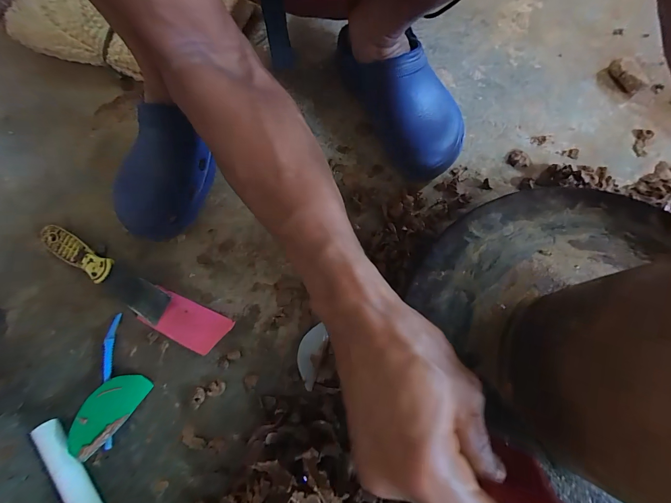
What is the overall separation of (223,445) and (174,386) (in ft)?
0.270

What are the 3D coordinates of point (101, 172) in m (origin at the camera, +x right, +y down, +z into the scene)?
(-0.325, -0.111, 0.429)

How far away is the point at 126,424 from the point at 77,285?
0.181 metres

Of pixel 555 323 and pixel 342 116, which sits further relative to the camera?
pixel 342 116

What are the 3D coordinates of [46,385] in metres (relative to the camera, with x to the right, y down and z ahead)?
(-0.321, 0.149, 0.343)

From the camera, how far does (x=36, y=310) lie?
36.8 centimetres

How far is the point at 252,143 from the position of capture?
0.216 metres

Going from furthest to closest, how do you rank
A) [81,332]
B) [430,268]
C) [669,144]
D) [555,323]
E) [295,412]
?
[669,144], [81,332], [295,412], [430,268], [555,323]

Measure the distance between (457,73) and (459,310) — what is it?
39.2cm

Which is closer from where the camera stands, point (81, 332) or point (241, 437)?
point (241, 437)

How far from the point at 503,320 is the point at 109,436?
40.2 cm

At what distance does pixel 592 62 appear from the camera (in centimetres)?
47.4

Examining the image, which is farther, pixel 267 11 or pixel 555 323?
pixel 267 11

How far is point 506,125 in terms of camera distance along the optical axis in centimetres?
44.3

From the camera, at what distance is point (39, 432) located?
311mm

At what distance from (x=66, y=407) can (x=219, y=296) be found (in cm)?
19.9

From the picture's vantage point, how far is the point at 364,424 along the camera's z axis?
0.532 ft

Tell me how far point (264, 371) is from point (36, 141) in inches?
19.68

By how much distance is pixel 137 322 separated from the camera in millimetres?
365

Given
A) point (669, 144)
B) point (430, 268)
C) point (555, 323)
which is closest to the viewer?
point (555, 323)

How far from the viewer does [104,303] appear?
0.366m

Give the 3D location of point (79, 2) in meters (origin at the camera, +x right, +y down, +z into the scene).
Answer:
(-0.383, -0.374, 0.462)

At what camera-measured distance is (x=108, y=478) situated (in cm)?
31.5
